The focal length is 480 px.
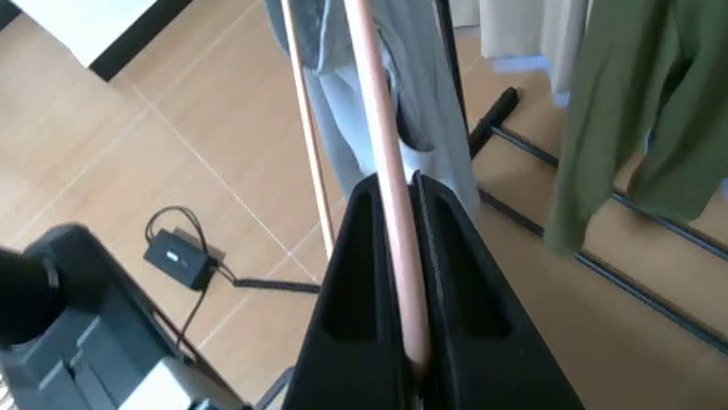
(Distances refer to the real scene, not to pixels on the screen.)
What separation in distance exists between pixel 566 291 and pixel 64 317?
0.90 meters

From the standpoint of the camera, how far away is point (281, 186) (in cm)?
132.4

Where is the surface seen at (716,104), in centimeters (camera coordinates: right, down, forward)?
(33.3, -9.5, 45.1)

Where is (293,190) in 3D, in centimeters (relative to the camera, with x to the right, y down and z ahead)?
(-19.0, -3.8, 130.7)

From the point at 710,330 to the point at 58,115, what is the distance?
6.728 ft

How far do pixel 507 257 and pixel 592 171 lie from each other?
0.59 meters

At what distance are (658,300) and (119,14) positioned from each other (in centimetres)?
188.7

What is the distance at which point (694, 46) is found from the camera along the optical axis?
15.04 inches

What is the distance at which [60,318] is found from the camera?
0.45 m

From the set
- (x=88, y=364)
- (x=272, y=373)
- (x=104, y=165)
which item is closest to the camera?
(x=88, y=364)

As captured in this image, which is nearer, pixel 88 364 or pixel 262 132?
pixel 88 364

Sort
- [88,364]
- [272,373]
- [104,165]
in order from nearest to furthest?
[88,364] → [272,373] → [104,165]

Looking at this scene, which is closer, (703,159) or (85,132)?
(703,159)

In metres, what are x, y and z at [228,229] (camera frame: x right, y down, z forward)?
(-0.375, 0.068, 1.333)

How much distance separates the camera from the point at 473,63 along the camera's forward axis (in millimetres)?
1265

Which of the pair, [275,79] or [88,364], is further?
[275,79]

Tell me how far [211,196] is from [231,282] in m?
0.27

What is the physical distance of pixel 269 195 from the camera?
1327 millimetres

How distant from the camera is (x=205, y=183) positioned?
1.42 meters

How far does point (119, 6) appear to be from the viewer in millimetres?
1729

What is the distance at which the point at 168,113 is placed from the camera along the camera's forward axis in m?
1.57

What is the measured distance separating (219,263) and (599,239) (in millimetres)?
936

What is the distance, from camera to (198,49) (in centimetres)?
163.1
